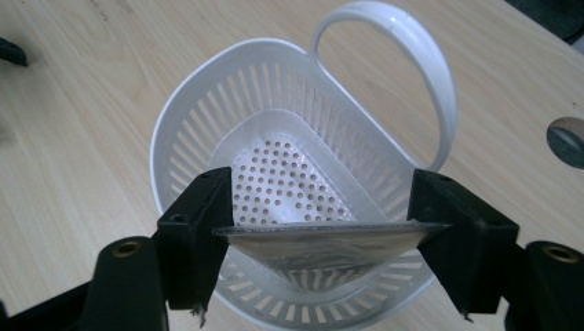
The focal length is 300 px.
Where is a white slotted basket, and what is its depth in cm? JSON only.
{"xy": [261, 115], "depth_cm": 24.1}
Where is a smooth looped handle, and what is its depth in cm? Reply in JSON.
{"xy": [390, 19], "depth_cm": 10.7}
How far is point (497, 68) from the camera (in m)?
0.286
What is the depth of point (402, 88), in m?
0.281
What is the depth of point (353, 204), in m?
0.235
